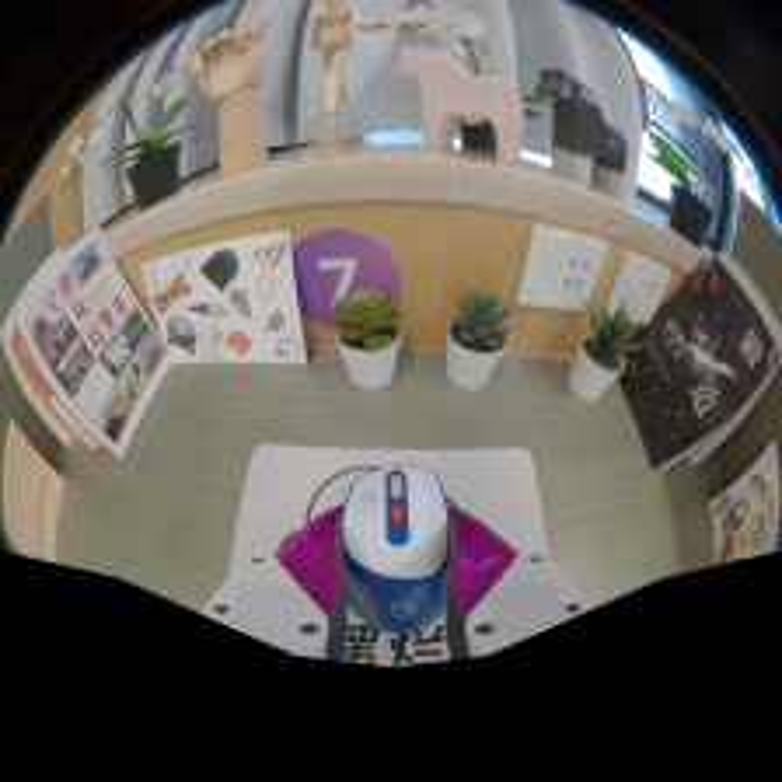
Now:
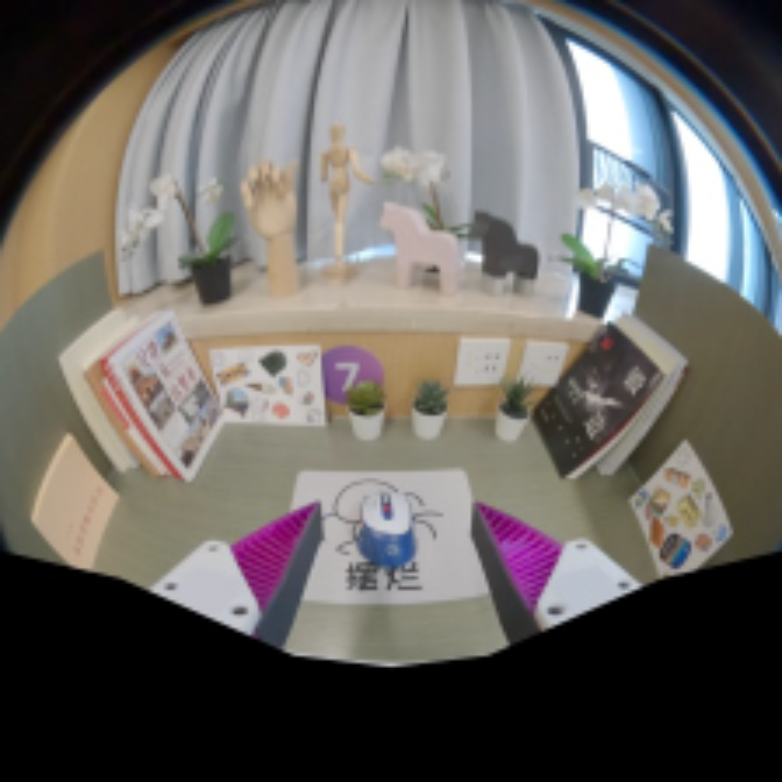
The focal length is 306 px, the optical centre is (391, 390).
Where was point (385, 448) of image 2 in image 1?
[401, 403]
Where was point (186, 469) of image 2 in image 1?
[115, 443]
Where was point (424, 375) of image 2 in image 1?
[469, 282]
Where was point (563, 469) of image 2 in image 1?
[656, 455]
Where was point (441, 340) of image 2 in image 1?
[502, 224]
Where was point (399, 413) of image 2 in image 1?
[425, 343]
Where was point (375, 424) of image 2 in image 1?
[384, 361]
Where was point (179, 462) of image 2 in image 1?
[103, 435]
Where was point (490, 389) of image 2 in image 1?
[568, 315]
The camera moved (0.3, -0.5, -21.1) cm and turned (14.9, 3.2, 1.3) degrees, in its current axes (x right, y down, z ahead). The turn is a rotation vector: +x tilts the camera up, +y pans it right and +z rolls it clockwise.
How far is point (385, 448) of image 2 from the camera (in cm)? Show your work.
Same point in image 1: (401, 403)
Lens distortion: small
Without the rotation = (401, 403) rotated by (-14.9, -3.2, -1.3) degrees = (385, 485)
Disparity in y = 485 - 448 = 37 px
Pixels from centre = 485 - 390 = 95 px
Depth = (focal length · move down - pixels from centre · move ahead) / disparity = (306 · (-0.5) - 95 · (-21.1)) / 37 = (-153 - (-2004.5)) / 37 = 1851.5 / 37 = 50.0 cm
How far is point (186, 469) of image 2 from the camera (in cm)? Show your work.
Same point in image 1: (115, 443)
Lens distortion: too large to triangulate
Estimated depth ≈ 40.3 cm
